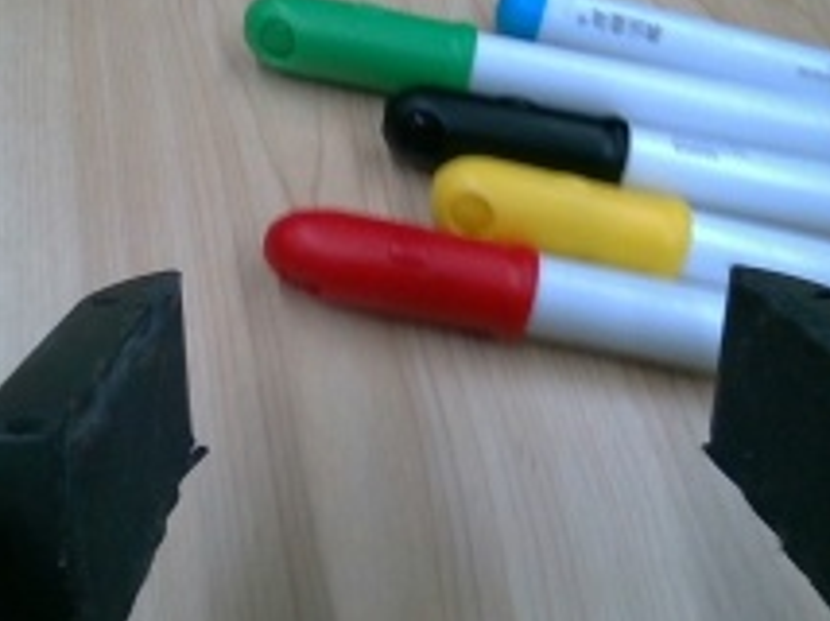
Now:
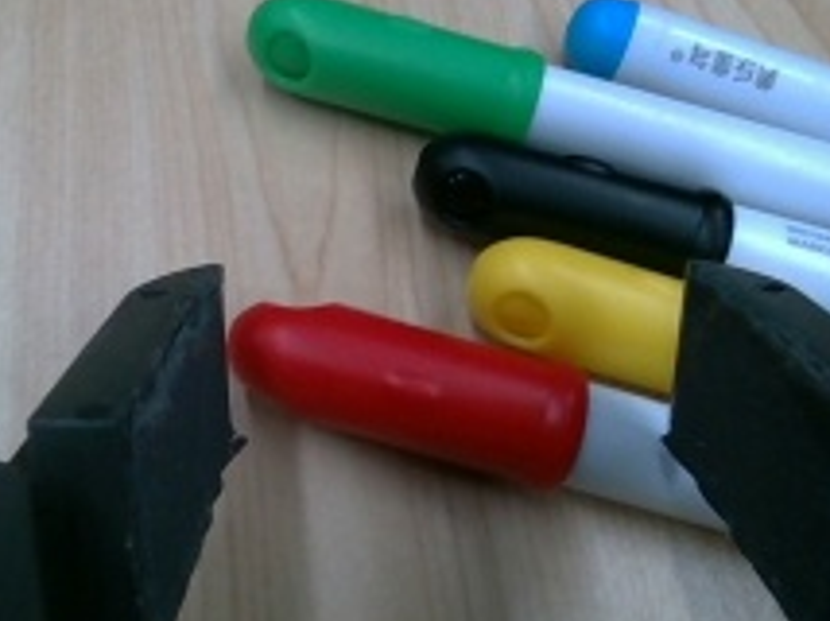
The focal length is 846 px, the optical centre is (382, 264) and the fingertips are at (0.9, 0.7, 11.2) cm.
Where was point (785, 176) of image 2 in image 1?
[672, 103]
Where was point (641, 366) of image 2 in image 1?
[570, 242]
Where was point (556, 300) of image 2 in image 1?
[497, 200]
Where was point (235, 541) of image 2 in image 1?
[268, 419]
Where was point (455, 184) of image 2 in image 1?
[414, 125]
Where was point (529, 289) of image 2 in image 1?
[476, 193]
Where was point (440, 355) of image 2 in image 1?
[413, 241]
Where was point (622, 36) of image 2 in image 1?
[538, 8]
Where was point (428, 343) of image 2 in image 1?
[403, 234]
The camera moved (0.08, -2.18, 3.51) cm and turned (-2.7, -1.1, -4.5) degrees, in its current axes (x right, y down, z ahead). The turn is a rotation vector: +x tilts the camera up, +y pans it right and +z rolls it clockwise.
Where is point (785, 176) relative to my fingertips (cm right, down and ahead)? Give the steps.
Same point in image 1: (672, 103)
Lens distortion: small
Without the rotation = (672, 103) rotated by (2.7, 1.1, 4.5) degrees = (707, 84)
Parallax in y = 84 - 176 = -92 px
Pixels from centre = 84 - 264 = -180 px
Depth = (focal length × move down - pixels from centre × move ahead) / parallax = (846 × (-2.18) - (-180) × 3.51) / (-92) = (-1844.28 - (-631.8)) / (-92) = -1212.48 / (-92) = 13.2 cm
Right of the camera = (x - centre x) × depth / focal length = (785 - 382) × 13.2 / 846 = 6.3 cm
Down from the camera = (y - centre y) × depth / focal length = (176 - 264) × 13.2 / 846 = -1.4 cm
From the fingertips = (right, down, depth) - fingertips = (6.3, -1.4, 13.2) - (0.9, 0.7, 11.2) = (5.4, -2.1, 2.0) cm
If I closed now, would that point be between the fingertips? no
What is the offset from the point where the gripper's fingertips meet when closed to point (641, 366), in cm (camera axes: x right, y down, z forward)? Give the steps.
Same point in image 1: (570, 242)
Lens distortion: small
Without the rotation = (570, 242) rotated by (2.7, 1.1, 4.5) degrees = (590, 217)
Parallax in y = 217 - 366 = -149 px
Pixels from centre = 217 - 264 = -47 px
Depth = (focal length × move down - pixels from centre × move ahead) / parallax = (846 × (-2.18) - (-47) × 3.51) / (-149) = (-1844.28 - (-164.97)) / (-149) = -1679.31 / (-149) = 11.3 cm
Right of the camera = (x - centre x) × depth / focal length = (641 - 382) × 11.3 / 846 = 3.5 cm
Down from the camera = (y - centre y) × depth / focal length = (366 - 264) × 11.3 / 846 = 1.4 cm
From the fingertips = (right, down, depth) - fingertips = (3.5, 1.4, 11.3) - (0.9, 0.7, 11.2) = (2.6, 0.7, 0.1) cm
If I closed now, would that point be between the fingertips? maybe
